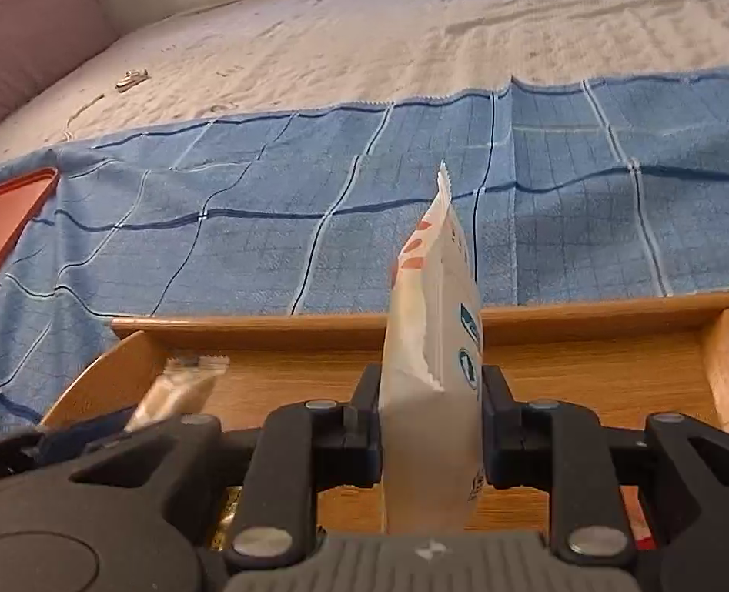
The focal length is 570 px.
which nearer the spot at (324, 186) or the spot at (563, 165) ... the spot at (563, 165)
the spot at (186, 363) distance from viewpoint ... 317 millimetres
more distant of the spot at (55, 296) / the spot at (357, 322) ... the spot at (55, 296)
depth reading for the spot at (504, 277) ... 314 millimetres
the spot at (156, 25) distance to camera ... 1345 millimetres
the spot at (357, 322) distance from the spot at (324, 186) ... 178 millimetres
